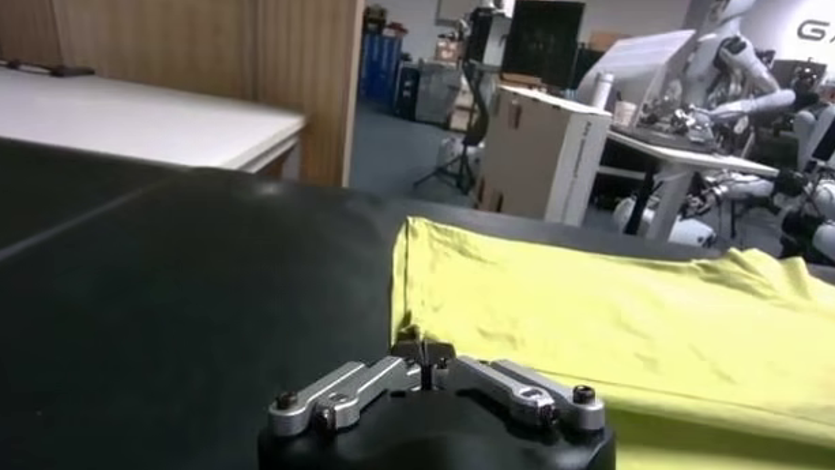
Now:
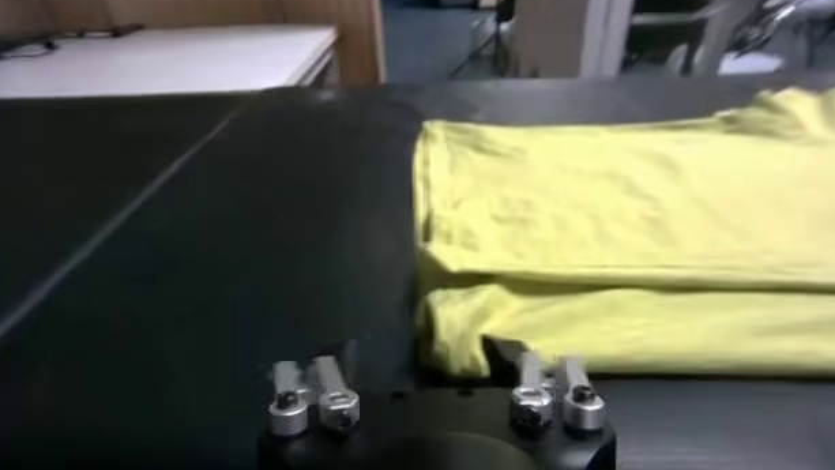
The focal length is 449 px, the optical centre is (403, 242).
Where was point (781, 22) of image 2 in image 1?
[719, 196]
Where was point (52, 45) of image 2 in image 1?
out of view
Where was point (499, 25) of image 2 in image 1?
[466, 147]
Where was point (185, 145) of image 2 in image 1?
[51, 219]
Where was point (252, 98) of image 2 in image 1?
[177, 175]
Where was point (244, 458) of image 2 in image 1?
out of view
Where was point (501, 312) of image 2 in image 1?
out of view
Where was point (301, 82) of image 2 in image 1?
[245, 168]
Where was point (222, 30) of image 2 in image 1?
[182, 95]
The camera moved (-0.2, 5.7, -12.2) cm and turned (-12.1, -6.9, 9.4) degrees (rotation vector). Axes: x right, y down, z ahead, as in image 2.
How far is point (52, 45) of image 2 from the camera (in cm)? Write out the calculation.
Match in image 1: out of view, so can't triangulate
Estimated depth ≈ 104.7 cm
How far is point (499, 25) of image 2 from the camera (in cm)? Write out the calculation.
Match in image 1: (466, 147)
Lens distortion: small
With the camera's turn undone = (466, 147) rotated by (12.1, 6.9, -9.4) degrees = (503, 23)
Parallax in x = 503 - 499 = 4 px, too small to triangulate
Estimated depth ≈ 357.2 cm
